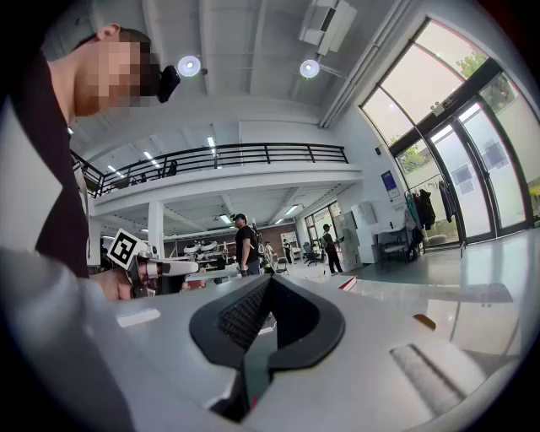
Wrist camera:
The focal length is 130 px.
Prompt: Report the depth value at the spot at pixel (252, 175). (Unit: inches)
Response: Maybe 101.7 inches.

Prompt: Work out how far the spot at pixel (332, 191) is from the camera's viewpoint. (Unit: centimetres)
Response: Approximately 452.0 centimetres.

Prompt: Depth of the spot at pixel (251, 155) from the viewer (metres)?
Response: 2.944 metres from the camera.

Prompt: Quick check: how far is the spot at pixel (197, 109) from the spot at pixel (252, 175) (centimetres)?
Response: roughly 351.1 centimetres

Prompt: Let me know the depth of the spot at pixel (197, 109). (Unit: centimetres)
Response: I'd say 320.3 centimetres.

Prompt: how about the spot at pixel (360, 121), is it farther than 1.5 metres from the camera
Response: yes

